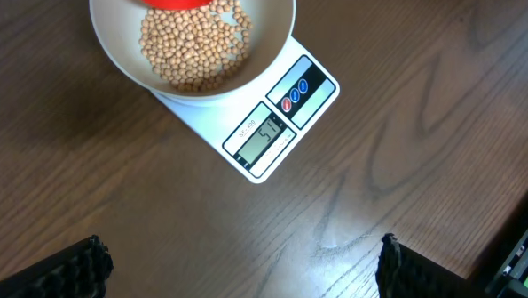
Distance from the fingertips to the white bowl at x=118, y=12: 25.2 cm.
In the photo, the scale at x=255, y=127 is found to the right of the gripper.
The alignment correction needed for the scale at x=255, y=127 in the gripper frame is 1.0 cm right and 3.8 cm down.
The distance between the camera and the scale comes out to 31.4 cm.
